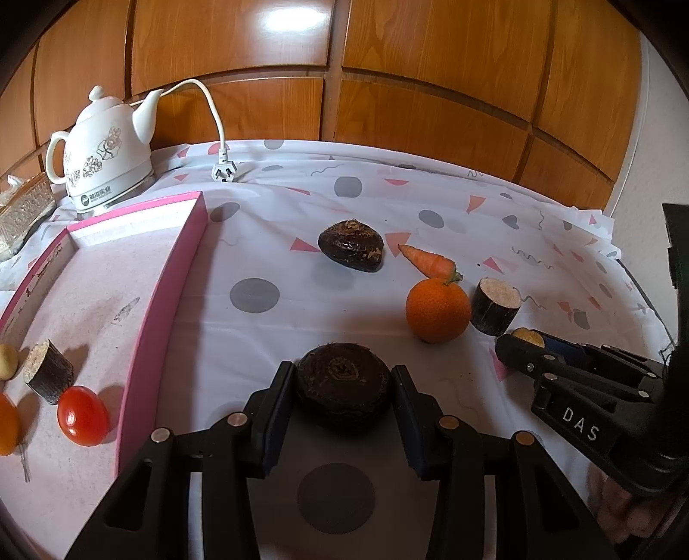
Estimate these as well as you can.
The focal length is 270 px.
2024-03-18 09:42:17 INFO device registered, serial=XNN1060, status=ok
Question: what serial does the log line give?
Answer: XNN1060

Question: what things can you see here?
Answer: there's a white electric kettle, a pink-edged tray, an orange fruit, a small carrot, a red tomato, some dark brown pieces and black robot grippers on a patterned cloth.

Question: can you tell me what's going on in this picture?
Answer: a black gripper is around a dark round object on a cloth-covered table, with a few fruits and veggies, a tray and a kettle nearby and another gripper on the right.

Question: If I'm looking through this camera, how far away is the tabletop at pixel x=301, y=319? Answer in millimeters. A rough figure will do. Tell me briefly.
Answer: Depth: 150 millimeters.

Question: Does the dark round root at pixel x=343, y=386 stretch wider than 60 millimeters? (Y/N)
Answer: N.

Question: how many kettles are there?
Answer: just one

